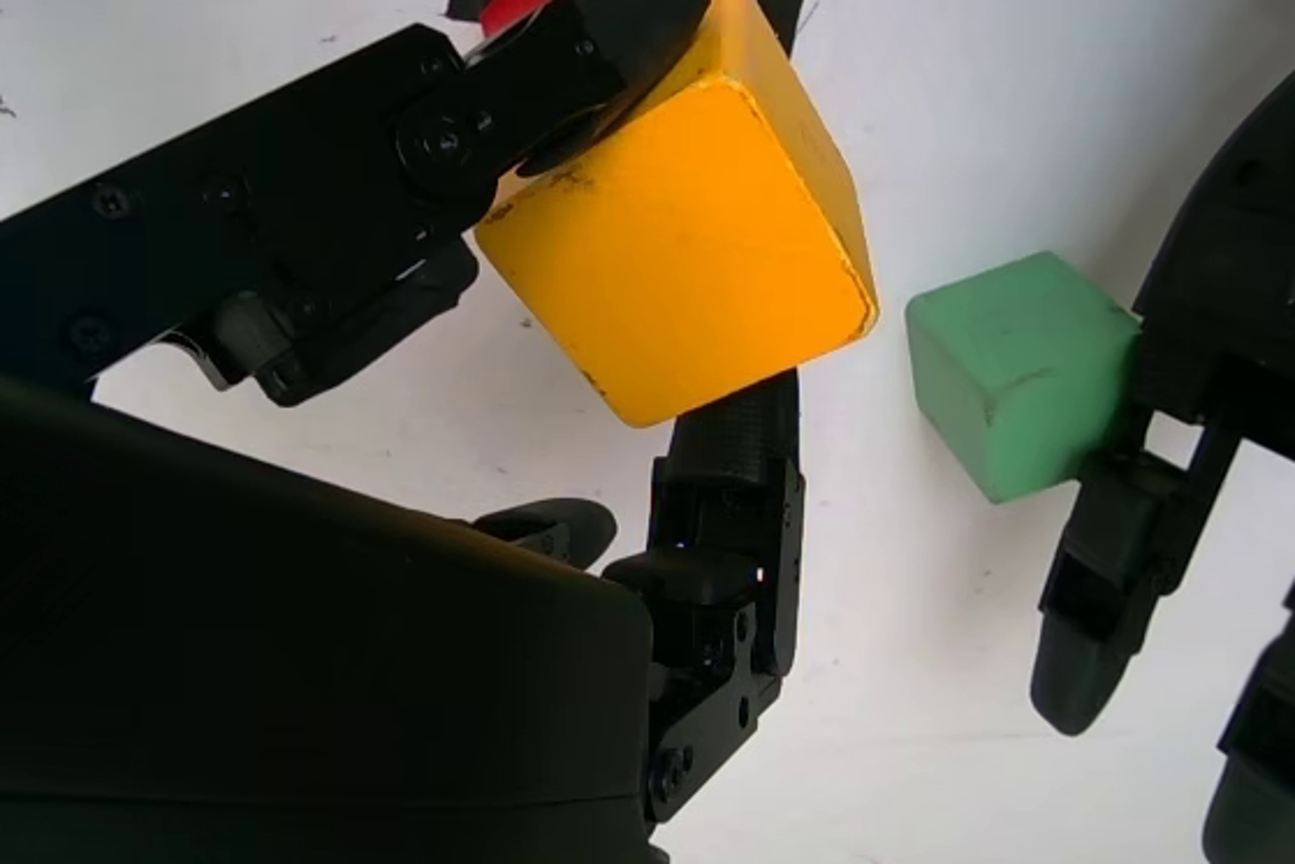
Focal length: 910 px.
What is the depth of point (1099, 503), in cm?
23.6
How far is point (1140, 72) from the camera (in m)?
0.246
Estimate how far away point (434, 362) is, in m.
0.276
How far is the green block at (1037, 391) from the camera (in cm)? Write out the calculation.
True size: about 6.4 cm
Endpoints: (994, 270), (1069, 477)
Apparent size = sqrt((1069 - 994)^2 + (477 - 270)^2) = 220 px
Depth = focal length * true size / apparent size = 910 * 6.4 / 220 = 26.5 cm
